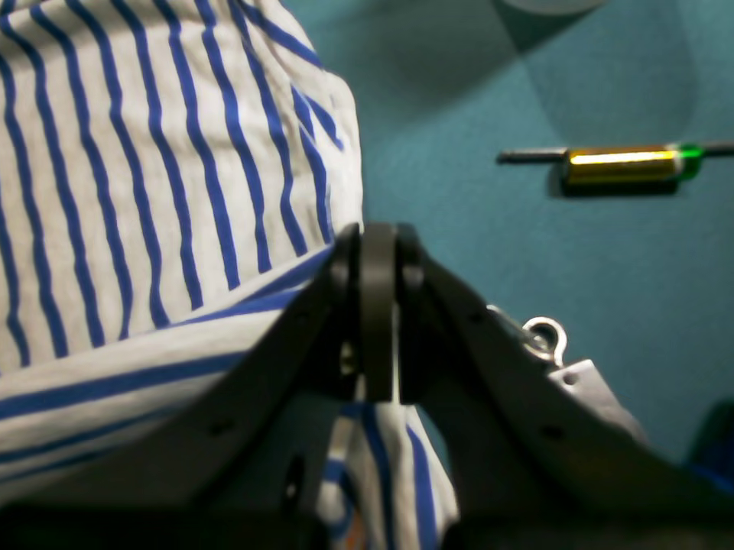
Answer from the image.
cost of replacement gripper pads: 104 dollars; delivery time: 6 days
Estimate the true distance between point (130, 287) and point (213, 40).
Answer:
Roughly 12 cm
Not the pixel distance, the real one: how far is point (210, 262) from the point @ (89, 228)?
Answer:
Roughly 6 cm
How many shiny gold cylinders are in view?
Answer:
One
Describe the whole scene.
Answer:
A striped white and blue cloth lies folded across the left side and lower middle of a teal surface. A dark, blurry gripper comes up from the bottom and covers part of the cloth. On the right are a gold cylinder with a green end and thin rods sticking out, a silvery metal piece with a ring, and something dark blue at the edge.
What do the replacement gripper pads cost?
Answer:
104 dollars
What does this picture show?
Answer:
A dark gripper reaches over a blue-and-white striped cloth on a teal surface, with a small gold cylinder and a metal object with a ring nearby.
From this vantage point, how far off is the point @ (89, 228)?
Answer:
Roughly 20 cm
